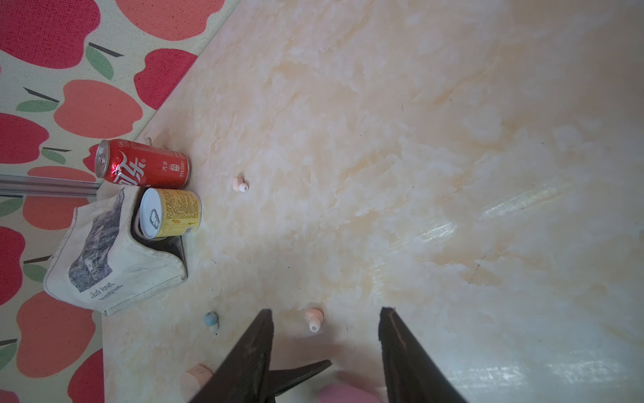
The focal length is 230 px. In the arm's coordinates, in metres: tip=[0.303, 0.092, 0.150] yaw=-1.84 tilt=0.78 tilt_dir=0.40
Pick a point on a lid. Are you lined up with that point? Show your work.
Lid: at (101, 161)
Going straight down, the gripper lands at: (402, 268)
Gap right in the picture ≈ -0.402 m
Gap up in the picture ≈ 0.122 m
Picture right, in the arm's axes = (cos(yaw), sin(yaw)) = (cos(-1.84), sin(-1.84)) = (-0.266, -0.964)
Picture up, in the arm's axes = (-sin(yaw), cos(yaw)) = (0.964, -0.266)
Move = gap right × picture right + gap up × picture up = -0.402 × (-0.266, -0.964) + 0.122 × (0.964, -0.266) = (0.225, 0.355) m
Goal = tip + move = (0.303, 0.092) + (0.225, 0.355) = (0.528, 0.447) m
Length of the move = √(0.225² + 0.355²) = 0.420 m
Lined up (within 0.02 m)? 0.420 ≥ 0.02, so no
